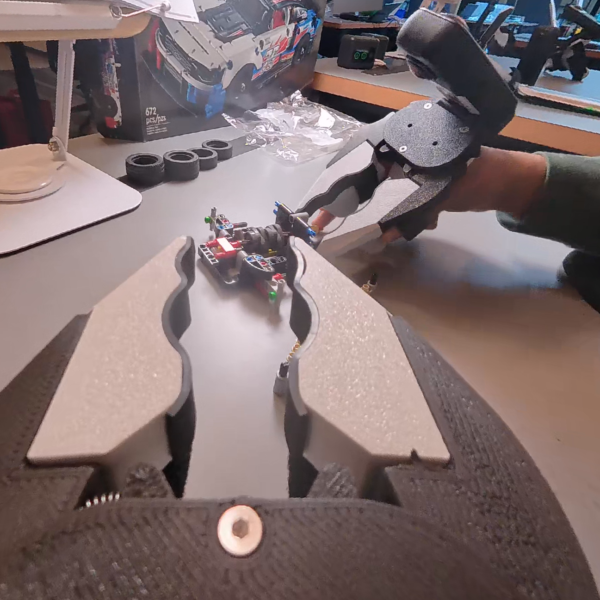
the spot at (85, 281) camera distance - 26 cm
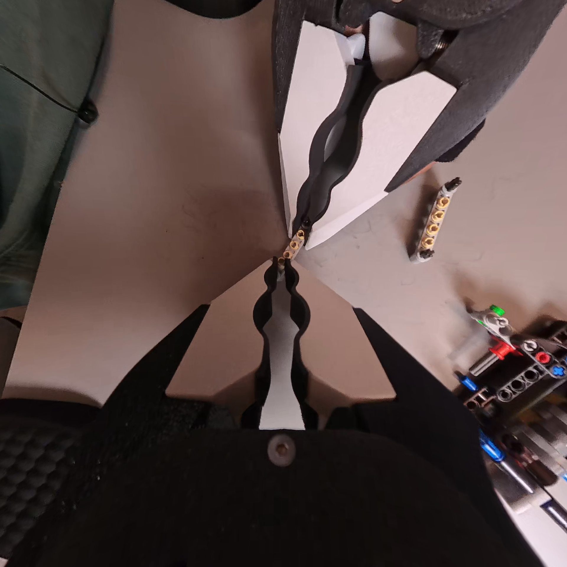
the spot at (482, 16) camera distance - 7 cm
